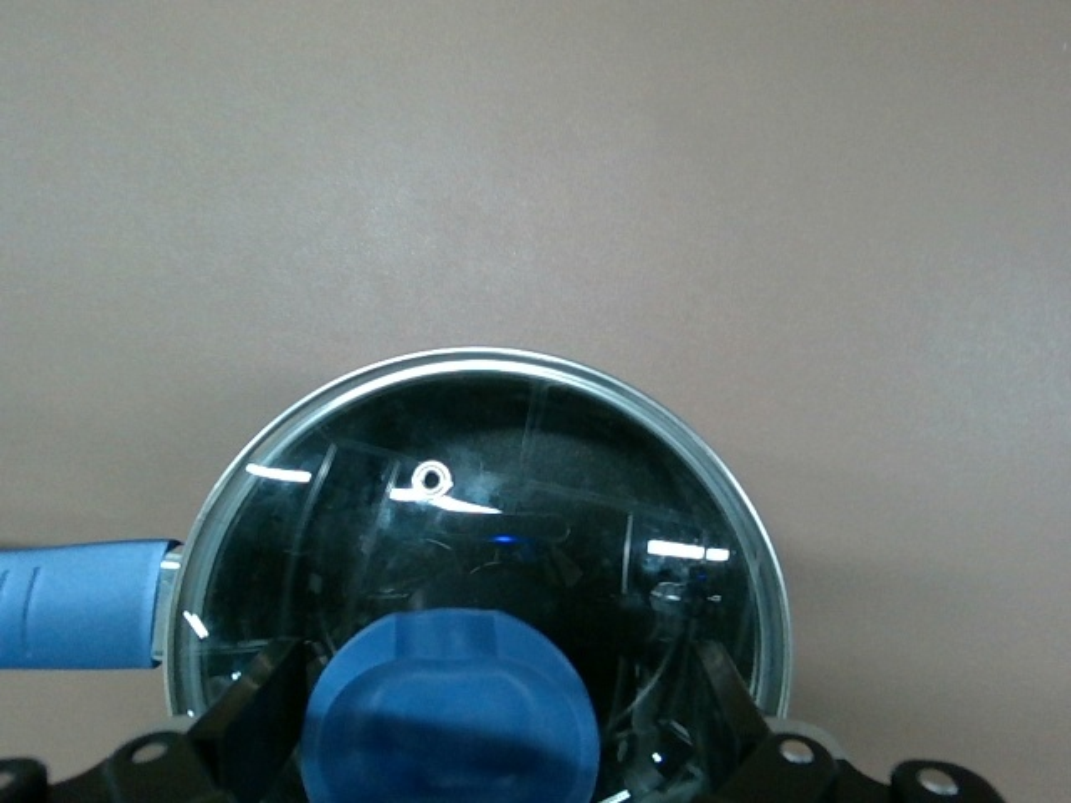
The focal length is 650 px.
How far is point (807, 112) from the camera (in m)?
0.265
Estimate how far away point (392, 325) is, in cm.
26.5
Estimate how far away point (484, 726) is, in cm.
12.8
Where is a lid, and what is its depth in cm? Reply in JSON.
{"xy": [514, 484], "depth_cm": 17.9}
